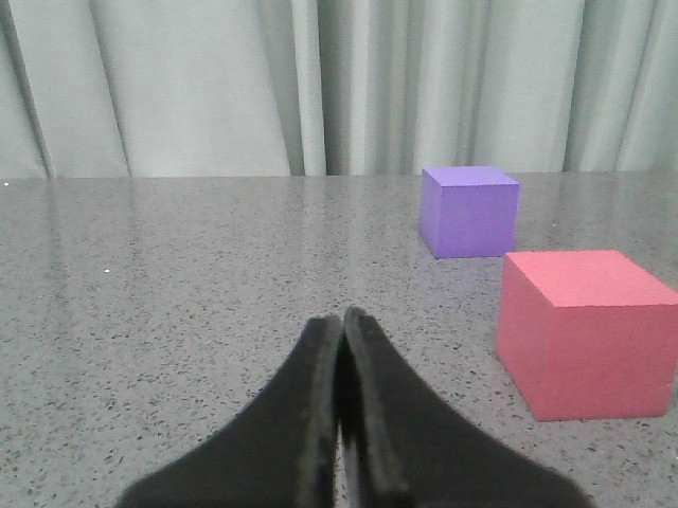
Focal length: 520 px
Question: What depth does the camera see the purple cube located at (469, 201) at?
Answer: approximately 39.5 cm

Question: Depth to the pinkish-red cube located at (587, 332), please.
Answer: approximately 22.3 cm

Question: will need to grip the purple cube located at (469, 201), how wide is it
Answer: approximately 7.8 cm

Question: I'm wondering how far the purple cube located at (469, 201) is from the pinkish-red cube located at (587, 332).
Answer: approximately 18.5 cm

